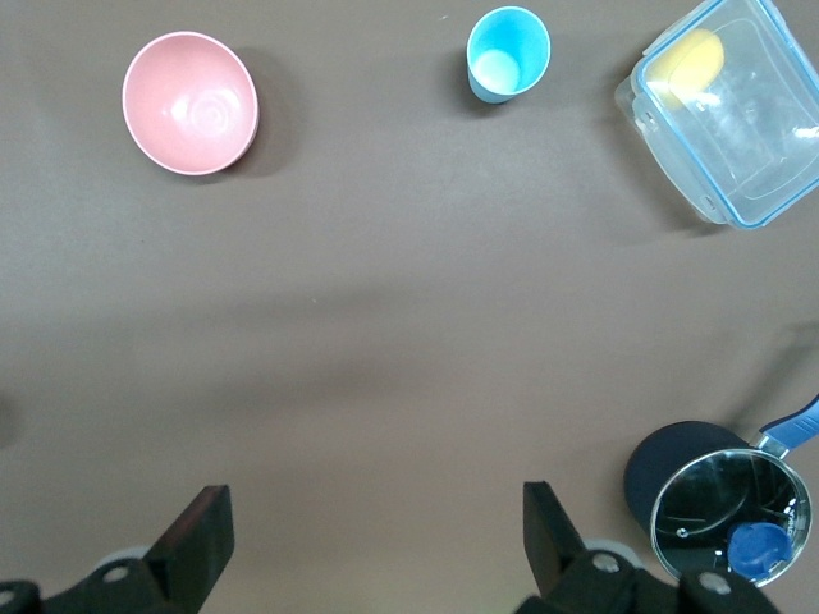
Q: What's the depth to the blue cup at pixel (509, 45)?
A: about 50.0 cm
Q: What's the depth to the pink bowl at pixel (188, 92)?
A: about 51.7 cm
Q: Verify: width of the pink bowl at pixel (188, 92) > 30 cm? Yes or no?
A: no
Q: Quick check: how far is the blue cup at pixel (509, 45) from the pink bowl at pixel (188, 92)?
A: about 33.7 cm
